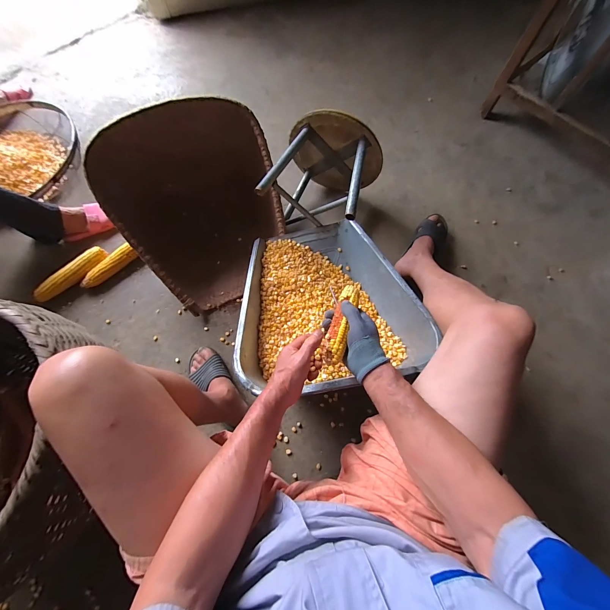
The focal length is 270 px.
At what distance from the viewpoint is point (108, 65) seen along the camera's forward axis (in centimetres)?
123.0

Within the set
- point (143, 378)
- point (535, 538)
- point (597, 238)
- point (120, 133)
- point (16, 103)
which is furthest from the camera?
point (16, 103)

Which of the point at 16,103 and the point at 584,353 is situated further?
the point at 16,103

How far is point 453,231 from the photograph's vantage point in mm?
964

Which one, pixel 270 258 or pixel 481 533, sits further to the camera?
pixel 270 258

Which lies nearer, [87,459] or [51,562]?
[87,459]

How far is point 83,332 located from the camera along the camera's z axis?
0.556 metres

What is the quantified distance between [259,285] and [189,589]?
0.601 meters

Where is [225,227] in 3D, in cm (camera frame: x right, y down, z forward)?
(-27.5, -26.8, 95.1)

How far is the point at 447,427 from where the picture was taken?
0.361 metres

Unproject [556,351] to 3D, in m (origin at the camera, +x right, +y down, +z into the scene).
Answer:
(0.743, 0.136, 0.813)

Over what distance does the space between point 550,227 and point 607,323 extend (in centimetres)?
35.8

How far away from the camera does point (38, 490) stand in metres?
0.399

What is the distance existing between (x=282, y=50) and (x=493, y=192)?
1148 millimetres

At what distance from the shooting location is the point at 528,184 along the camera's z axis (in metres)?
1.008

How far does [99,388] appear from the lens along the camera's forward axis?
327 mm

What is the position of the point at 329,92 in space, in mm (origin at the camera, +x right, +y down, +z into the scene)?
(104, -919, 1191)

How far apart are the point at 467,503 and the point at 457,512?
0.72 inches

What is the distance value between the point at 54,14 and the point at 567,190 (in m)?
2.539

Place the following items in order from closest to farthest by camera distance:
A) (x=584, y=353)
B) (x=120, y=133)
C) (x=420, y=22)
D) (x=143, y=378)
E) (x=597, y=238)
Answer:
(x=143, y=378), (x=120, y=133), (x=584, y=353), (x=597, y=238), (x=420, y=22)

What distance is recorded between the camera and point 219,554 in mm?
298

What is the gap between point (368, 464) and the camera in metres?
0.433

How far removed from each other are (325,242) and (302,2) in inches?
57.09
